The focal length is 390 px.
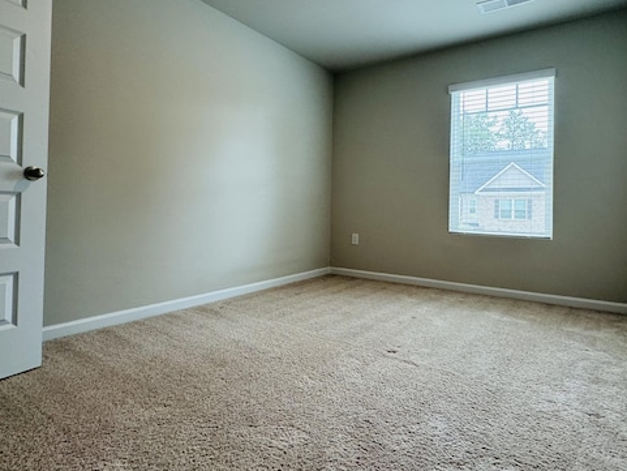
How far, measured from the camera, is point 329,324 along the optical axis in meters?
2.73

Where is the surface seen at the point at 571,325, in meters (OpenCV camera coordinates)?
(1.79, 0.61, 2.75)

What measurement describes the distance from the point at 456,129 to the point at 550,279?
1598 millimetres

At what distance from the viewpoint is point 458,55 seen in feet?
12.2

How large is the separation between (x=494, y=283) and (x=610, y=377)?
1.75 meters

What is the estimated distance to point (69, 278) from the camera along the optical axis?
94.5 inches

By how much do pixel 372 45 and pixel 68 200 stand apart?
2974mm

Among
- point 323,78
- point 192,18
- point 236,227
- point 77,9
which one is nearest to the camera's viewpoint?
point 77,9

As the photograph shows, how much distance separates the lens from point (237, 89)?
3.38 metres

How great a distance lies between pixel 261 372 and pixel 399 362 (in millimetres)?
708

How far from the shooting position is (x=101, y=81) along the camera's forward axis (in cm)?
244

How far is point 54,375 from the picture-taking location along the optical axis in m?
1.89

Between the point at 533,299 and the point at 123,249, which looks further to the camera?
the point at 533,299

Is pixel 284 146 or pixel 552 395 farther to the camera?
pixel 284 146

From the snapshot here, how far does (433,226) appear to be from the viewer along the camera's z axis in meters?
3.94

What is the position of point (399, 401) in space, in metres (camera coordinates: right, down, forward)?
(0.36, 0.68, 1.67)

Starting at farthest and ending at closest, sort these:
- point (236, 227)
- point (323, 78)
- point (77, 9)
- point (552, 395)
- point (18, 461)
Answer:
point (323, 78) → point (236, 227) → point (77, 9) → point (552, 395) → point (18, 461)

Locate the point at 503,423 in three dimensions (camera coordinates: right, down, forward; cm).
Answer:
(71, 69, 151)

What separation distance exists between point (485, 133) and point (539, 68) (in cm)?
68

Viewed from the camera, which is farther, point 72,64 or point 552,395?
point 72,64

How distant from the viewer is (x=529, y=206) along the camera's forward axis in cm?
343

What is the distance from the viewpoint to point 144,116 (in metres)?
2.70

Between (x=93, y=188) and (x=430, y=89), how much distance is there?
10.4 ft
